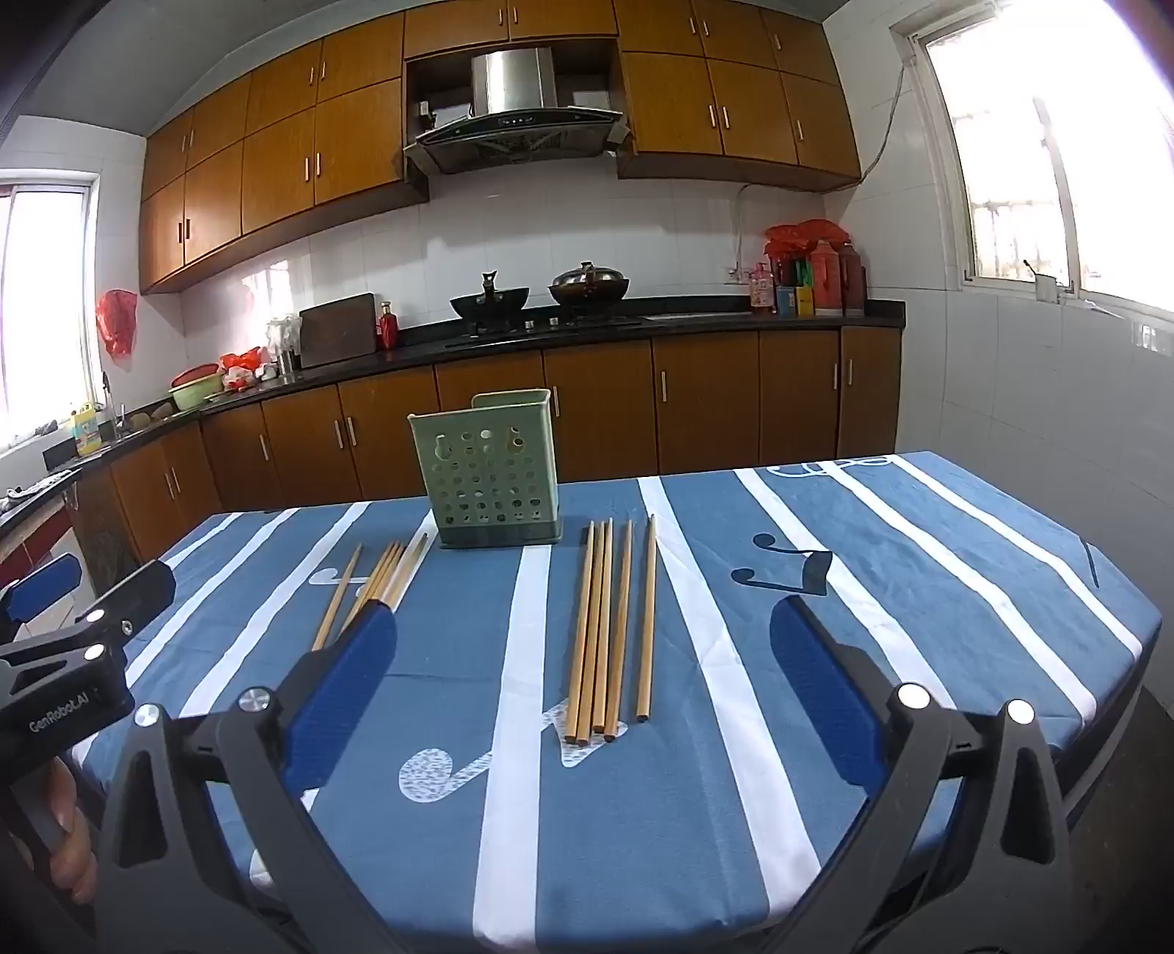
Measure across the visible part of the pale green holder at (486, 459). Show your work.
Actual size: about 13.1 cm
Opposite edges: (422, 476), (555, 464)
Size in the image = sqrt((555 - 422)^2 + (476 - 464)^2) = 134 px
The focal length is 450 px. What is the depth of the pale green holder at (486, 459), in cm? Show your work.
Depth = focal length * actual size / size in the image = 450 * 13.1 / 134 = 44.0 cm
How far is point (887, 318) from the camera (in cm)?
154.2
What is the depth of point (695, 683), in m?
0.26
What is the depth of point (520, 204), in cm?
177.2
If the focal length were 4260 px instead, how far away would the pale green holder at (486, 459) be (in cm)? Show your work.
Depth = focal length * actual size / size in the image = 4260 * 13.1 / 134 = 416.5 cm
